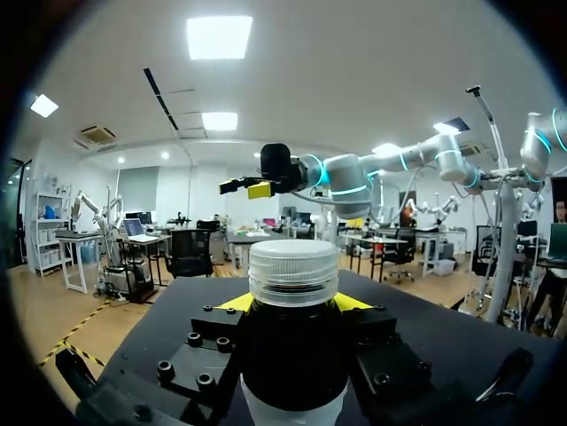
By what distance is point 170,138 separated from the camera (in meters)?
2.311

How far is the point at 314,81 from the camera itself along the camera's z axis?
1.447m

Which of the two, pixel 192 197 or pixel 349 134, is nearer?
pixel 349 134

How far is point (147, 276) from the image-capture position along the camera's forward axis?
1686 mm

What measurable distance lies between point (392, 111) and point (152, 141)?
3.496 meters

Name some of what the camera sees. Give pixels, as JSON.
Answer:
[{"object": "bottle", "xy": [292, 356]}]

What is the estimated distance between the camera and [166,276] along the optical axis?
218.5 centimetres

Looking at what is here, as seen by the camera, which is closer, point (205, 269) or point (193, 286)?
point (193, 286)

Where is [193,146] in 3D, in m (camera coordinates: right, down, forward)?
(-1.519, -1.135, 2.570)

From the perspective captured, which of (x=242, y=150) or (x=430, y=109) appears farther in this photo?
(x=242, y=150)

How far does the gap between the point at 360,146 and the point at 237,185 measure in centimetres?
309.1

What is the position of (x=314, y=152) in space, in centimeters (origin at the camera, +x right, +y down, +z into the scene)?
(42.5, -110.9, 301.6)

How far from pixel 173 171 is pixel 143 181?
683mm

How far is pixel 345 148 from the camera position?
9.908ft

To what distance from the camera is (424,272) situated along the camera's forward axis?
9.892 ft

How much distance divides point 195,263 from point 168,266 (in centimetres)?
29.8

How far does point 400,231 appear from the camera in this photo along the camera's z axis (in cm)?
330.0

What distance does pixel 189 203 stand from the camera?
3220mm
